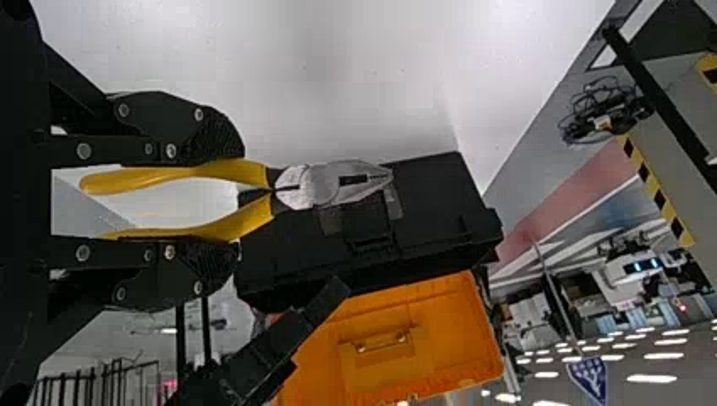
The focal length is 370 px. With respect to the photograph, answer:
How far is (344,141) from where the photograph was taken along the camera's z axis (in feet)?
1.511

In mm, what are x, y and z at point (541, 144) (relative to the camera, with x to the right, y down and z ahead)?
(1154, -358, 2300)

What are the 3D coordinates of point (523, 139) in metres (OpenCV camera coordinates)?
(0.986, -0.371, 2.189)

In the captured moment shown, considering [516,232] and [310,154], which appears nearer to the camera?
[310,154]

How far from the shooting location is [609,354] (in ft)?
26.156

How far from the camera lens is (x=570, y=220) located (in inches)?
165.04

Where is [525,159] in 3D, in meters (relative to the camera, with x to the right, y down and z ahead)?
(1.120, -0.280, 2.461)

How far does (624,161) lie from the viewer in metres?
2.887

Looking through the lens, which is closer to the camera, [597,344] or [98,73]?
[98,73]

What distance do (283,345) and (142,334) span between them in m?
5.079

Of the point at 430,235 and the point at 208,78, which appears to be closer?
the point at 208,78

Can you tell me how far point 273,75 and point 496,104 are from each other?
0.921ft

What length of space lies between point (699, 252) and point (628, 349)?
7800 mm

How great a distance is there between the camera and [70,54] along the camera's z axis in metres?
0.276

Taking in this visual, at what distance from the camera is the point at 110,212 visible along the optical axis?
1.925 metres

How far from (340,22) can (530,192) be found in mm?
3121

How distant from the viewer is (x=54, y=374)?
4758 millimetres

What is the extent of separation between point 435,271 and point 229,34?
0.475m

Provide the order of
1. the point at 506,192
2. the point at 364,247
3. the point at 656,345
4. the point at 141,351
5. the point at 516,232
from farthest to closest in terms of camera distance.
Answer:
the point at 656,345 → the point at 141,351 → the point at 516,232 → the point at 506,192 → the point at 364,247

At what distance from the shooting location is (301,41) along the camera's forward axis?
0.312 metres

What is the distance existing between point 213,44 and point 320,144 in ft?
0.599

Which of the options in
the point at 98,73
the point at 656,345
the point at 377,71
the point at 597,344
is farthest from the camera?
the point at 597,344

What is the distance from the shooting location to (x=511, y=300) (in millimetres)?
7926
